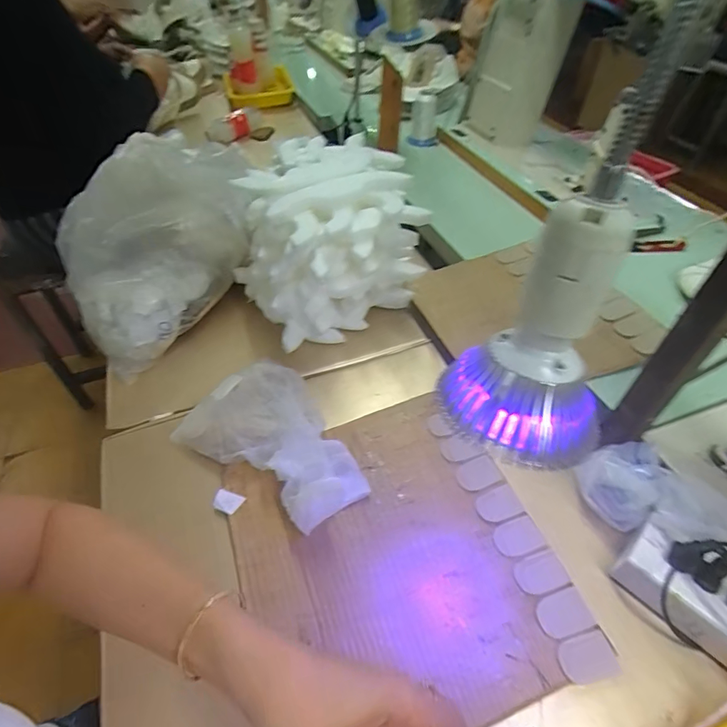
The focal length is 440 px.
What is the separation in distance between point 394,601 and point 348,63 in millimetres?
1395

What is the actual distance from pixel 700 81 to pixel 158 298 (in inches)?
104.44

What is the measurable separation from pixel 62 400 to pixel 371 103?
4.099 ft

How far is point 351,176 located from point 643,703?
0.62 m

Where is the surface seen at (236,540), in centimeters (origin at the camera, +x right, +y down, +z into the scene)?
(-12.6, 17.7, 44.0)

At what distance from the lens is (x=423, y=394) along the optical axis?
54.9 centimetres

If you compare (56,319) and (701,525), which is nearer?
(701,525)

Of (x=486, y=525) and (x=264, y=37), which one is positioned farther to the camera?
(x=264, y=37)

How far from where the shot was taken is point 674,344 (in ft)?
1.28

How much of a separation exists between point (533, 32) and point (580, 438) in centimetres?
91.0

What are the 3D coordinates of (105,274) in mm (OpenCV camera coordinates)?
(-342, -118, 584)

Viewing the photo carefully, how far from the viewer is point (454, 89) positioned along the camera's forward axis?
3.675 feet

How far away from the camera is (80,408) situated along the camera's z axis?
1344 millimetres

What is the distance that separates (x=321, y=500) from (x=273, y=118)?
0.98 metres

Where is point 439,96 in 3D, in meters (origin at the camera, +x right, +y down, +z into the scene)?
(0.183, -0.643, 1.065)

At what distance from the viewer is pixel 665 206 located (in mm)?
850

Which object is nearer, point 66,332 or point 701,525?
point 701,525

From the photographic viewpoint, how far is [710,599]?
37.1 cm

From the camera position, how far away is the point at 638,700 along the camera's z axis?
0.36 metres

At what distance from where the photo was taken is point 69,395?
1.35m

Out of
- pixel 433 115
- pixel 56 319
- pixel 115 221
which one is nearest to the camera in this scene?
pixel 115 221

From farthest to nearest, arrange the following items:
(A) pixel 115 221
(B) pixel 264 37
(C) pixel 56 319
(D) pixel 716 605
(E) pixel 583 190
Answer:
(C) pixel 56 319
(B) pixel 264 37
(E) pixel 583 190
(A) pixel 115 221
(D) pixel 716 605

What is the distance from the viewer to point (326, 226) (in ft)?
1.78
